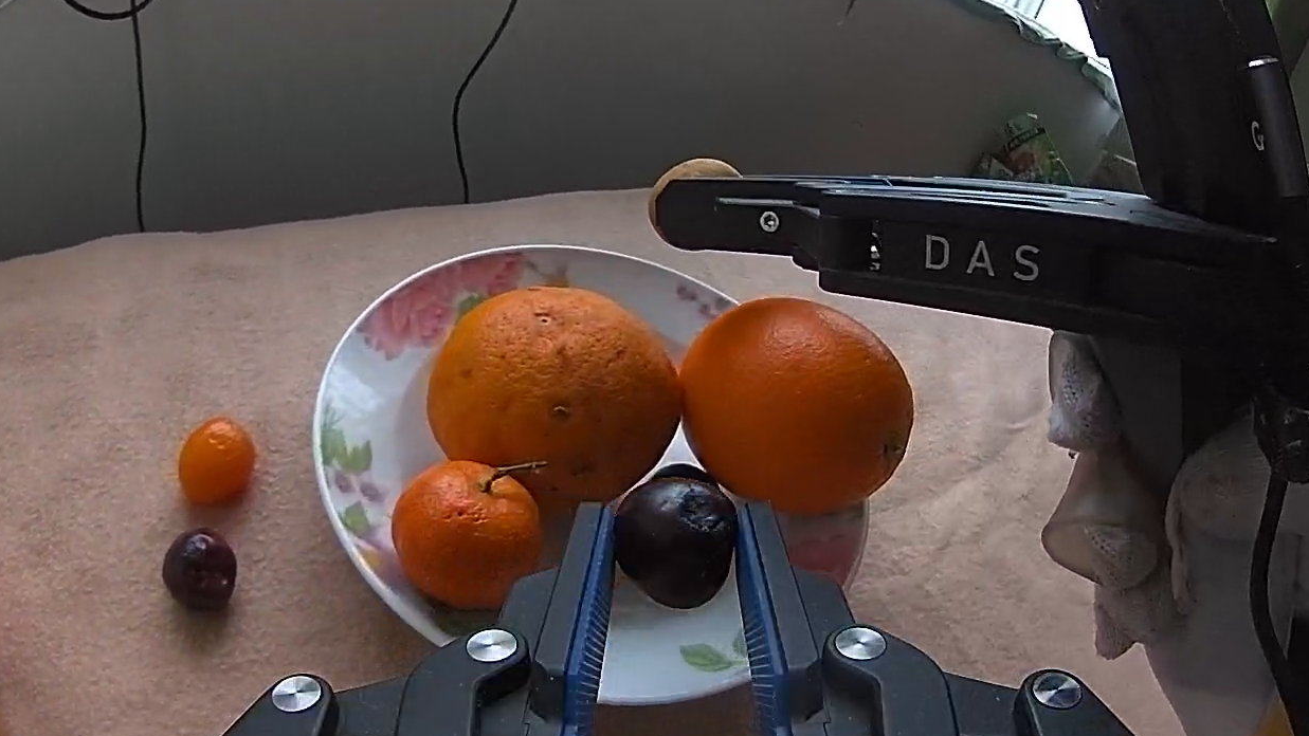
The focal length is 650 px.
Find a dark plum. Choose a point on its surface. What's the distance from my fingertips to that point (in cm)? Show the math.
Where the fingertips would meet: at (674, 524), depth ~ 13.1 cm
Dark plum: at (676, 541), depth ~ 11.0 cm
Ahead = object depth - fingertip depth = 11.0 - 13.1 = -2.1 cm
Right of the fingertips ~ 0.0 cm
Down from the fingertips ~ -0.2 cm
Straight-line distance = sqrt(ahead**2 + right**2 + down**2) = sqrt((-2.1)**2 + 0.0**2 + (-0.2)**2) = 2.1 cm
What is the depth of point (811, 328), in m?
0.18
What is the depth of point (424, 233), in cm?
29.0
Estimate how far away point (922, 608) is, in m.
0.21
